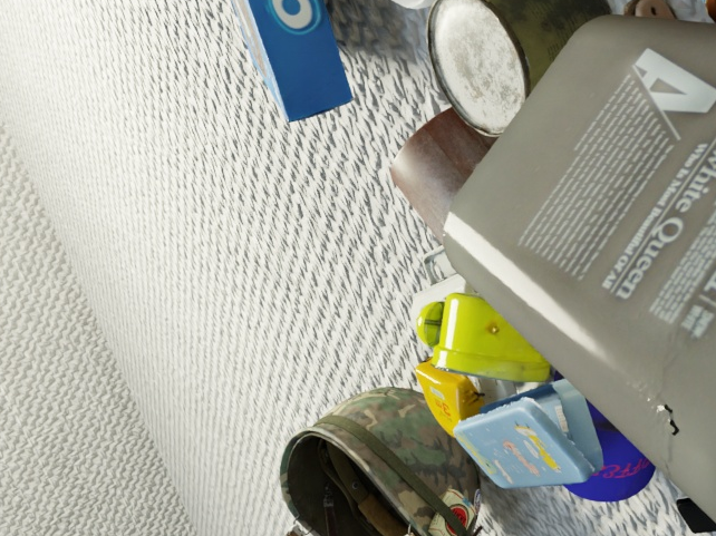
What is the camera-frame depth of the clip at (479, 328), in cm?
83.8
